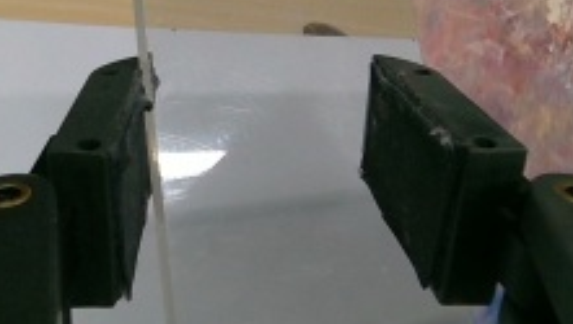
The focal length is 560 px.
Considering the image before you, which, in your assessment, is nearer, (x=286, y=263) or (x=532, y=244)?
(x=532, y=244)

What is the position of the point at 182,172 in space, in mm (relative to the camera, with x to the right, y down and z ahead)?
(-21, 2, 115)

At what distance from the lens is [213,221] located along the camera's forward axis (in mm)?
116

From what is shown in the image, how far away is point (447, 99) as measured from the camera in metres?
0.092

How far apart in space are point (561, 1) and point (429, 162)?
0.431 ft

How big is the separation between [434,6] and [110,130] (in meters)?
0.115

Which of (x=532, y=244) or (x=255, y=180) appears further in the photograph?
(x=255, y=180)

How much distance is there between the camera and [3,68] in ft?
0.832

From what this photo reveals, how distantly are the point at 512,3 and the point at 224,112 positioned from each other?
106 mm

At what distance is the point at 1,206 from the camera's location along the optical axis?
67 mm

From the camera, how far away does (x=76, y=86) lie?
0.879 feet

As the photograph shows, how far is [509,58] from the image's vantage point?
17.3 cm

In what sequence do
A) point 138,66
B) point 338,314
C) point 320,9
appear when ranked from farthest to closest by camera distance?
point 320,9
point 338,314
point 138,66

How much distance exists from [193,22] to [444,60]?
0.247ft

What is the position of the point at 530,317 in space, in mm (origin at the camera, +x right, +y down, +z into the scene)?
(30, 19, 77)

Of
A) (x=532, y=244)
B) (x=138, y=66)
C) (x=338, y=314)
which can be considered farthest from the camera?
(x=338, y=314)

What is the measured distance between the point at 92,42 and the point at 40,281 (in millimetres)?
261

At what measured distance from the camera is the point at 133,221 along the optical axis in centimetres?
8.8

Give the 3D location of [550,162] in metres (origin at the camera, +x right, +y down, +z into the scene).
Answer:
(0.075, -0.001, 0.172)

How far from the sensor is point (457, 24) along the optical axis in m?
0.166

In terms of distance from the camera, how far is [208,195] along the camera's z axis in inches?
4.59

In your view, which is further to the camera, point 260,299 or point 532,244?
point 260,299

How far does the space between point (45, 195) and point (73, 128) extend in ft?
0.046
